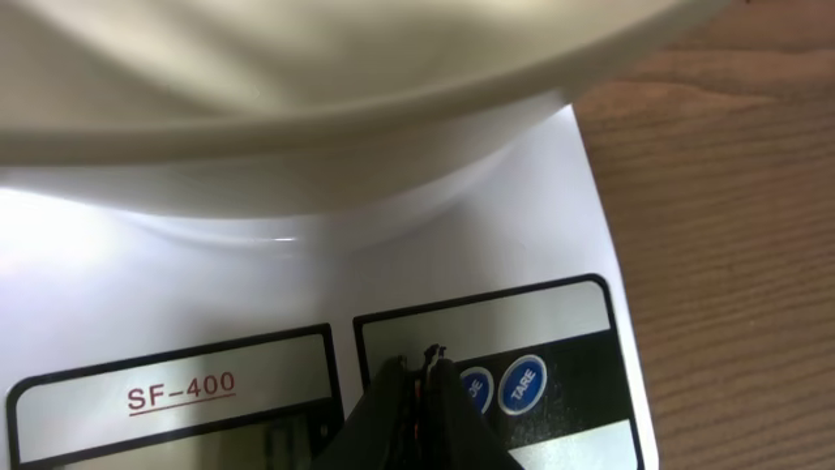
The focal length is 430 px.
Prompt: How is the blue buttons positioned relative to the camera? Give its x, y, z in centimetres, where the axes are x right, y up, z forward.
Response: (2.5, -3.7, 10.7)

